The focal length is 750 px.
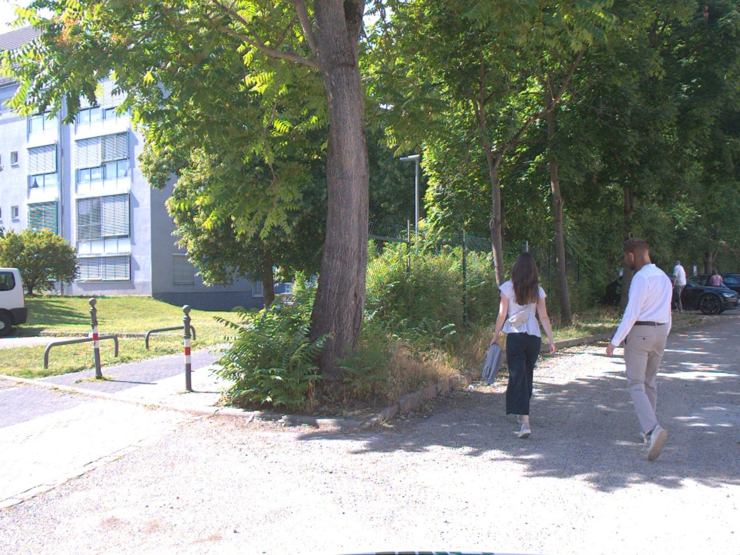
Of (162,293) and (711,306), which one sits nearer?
(711,306)

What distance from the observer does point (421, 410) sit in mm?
8007

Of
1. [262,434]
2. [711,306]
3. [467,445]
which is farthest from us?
[711,306]

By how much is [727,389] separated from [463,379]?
331cm

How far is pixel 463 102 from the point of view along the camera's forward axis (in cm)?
1362

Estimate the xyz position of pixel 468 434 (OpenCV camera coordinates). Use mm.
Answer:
(938, 1426, 7113)

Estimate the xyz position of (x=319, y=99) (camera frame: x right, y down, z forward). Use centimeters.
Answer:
(-61, -208, 914)

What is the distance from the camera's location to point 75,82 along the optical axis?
836 centimetres

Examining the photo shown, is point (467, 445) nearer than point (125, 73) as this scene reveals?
Yes

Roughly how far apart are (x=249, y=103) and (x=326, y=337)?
3.38m

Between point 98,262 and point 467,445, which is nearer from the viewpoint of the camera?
point 467,445

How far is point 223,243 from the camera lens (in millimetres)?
23355

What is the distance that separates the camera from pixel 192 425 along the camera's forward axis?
7560 millimetres

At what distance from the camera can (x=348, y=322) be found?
8185mm

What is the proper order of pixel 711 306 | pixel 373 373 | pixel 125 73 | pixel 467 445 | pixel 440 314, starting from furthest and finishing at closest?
pixel 711 306, pixel 440 314, pixel 125 73, pixel 373 373, pixel 467 445

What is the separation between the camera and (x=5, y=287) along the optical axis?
885 inches

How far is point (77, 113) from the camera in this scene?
373 inches

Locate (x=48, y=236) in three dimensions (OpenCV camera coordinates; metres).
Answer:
(-15.69, -1.90, 37.04)

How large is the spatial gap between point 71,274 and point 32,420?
31361 mm

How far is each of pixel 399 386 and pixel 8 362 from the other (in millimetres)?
7592

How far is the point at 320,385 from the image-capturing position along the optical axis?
8100 mm

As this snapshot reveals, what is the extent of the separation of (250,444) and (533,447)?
2.55 meters

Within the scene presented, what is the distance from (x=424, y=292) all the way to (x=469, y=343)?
1.23 metres
